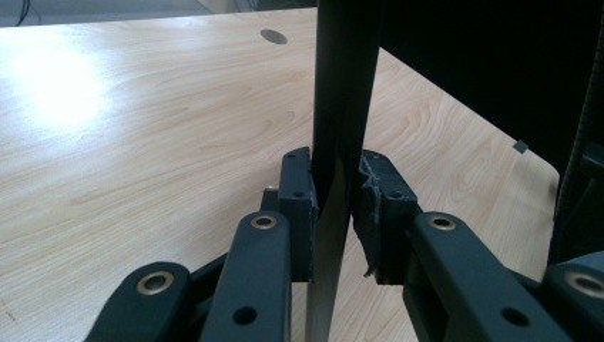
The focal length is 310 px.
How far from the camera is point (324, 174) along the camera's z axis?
0.092 m

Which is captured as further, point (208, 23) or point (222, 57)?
point (208, 23)

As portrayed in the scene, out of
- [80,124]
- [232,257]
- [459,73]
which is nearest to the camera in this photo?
[232,257]

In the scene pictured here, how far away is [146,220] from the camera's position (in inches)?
9.50

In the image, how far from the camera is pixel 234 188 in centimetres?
29.0

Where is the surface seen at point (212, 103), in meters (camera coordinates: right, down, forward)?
(-0.104, -0.079, 0.362)

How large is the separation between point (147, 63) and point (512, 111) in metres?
0.844

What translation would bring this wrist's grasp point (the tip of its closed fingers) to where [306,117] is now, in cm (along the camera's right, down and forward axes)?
(-0.3, -7.2, 29.5)

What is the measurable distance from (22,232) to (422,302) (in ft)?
0.837

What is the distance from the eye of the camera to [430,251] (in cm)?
6.4

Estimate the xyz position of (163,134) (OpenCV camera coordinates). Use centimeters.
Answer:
(-13.7, -3.6, 30.5)

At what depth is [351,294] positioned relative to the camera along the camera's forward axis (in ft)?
0.841

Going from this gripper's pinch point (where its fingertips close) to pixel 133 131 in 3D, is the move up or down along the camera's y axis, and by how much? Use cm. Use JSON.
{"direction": "up", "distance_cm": 3.9}

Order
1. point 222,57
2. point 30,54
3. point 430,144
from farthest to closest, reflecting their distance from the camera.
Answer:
point 430,144 > point 222,57 > point 30,54

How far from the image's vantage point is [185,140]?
1.017ft

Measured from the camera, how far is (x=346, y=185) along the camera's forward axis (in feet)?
0.305

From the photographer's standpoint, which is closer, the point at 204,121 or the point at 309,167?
the point at 309,167

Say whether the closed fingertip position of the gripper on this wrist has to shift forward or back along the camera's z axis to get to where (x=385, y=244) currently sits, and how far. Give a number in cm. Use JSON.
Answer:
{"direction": "back", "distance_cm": 3.0}

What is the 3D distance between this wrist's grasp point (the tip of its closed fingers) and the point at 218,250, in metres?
0.165

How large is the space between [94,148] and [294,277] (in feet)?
0.861

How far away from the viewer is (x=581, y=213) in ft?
1.530

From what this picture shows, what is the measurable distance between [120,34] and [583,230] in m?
0.716

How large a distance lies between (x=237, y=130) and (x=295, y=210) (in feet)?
0.921

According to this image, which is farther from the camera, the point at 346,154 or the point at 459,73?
the point at 459,73

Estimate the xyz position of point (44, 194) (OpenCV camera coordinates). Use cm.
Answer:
(-19.2, 1.8, 22.8)

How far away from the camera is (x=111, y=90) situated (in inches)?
12.64
